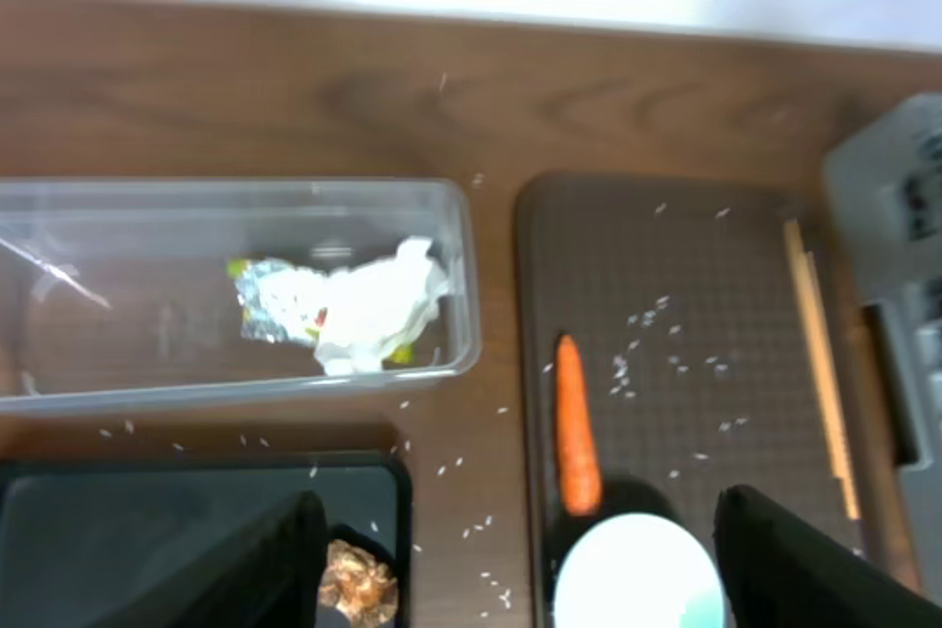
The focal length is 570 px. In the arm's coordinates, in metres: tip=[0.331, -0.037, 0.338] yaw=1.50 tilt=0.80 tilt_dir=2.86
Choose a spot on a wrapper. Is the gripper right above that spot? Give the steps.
Wrapper: at (276, 297)
Spot straight below the gripper: (417, 504)
Gap right in the image ≈ -0.111 m
Gap up in the image ≈ 0.138 m
Image right, in the arm's axes = (cos(yaw), sin(yaw)) = (cos(1.50), sin(1.50)) = (0.071, 0.997)
Image up, in the arm's axes = (-sin(yaw), cos(yaw)) = (-0.997, 0.071)
Move = gap right × image right + gap up × image up = -0.111 × (0.071, 0.997) + 0.138 × (-0.997, 0.071) = (-0.145, -0.101) m
Target = tip + move = (0.331, -0.037) + (-0.145, -0.101) = (0.186, -0.138) m
Length of the move = √((-0.145)² + (-0.101)²) = 0.177 m
Lined up (within 0.02 m)? 0.177 ≥ 0.02, so no
